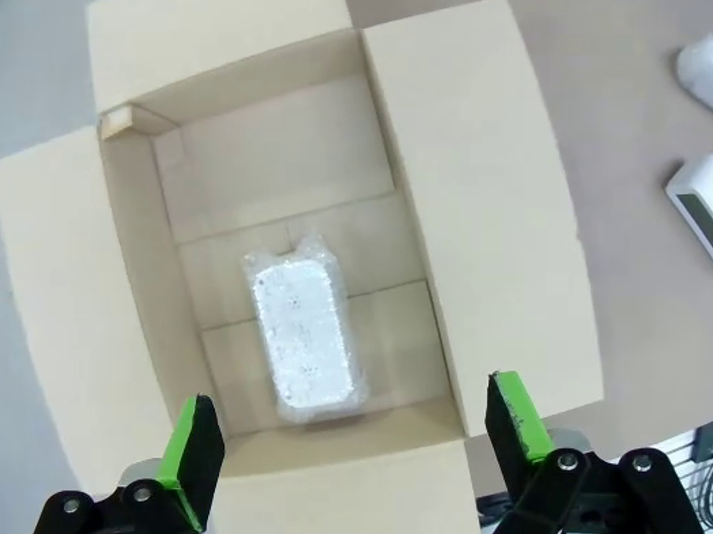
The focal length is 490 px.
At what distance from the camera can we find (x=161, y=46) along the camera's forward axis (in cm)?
37.3

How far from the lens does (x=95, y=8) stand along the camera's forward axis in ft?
1.22

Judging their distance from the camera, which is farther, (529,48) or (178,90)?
(529,48)

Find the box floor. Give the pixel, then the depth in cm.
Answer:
(276, 170), 48.0 cm

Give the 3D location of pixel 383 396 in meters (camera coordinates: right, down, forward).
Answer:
(0.028, 0.133, 0.494)

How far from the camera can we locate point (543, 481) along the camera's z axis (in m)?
0.09

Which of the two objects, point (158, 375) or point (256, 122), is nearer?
point (158, 375)

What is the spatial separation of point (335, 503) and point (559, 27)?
51.4cm

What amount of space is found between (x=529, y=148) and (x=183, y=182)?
0.34m

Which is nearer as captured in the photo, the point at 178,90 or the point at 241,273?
the point at 178,90

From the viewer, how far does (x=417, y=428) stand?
0.43m

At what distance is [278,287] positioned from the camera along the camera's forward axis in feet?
1.45

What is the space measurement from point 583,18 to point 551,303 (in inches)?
12.29

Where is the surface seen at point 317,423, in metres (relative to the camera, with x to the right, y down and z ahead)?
(-0.040, 0.165, 0.500)

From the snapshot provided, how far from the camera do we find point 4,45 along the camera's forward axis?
133.7 centimetres

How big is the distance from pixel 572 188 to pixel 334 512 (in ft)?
1.26

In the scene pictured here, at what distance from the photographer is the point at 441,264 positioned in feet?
1.23

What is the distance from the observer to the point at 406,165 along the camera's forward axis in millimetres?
369
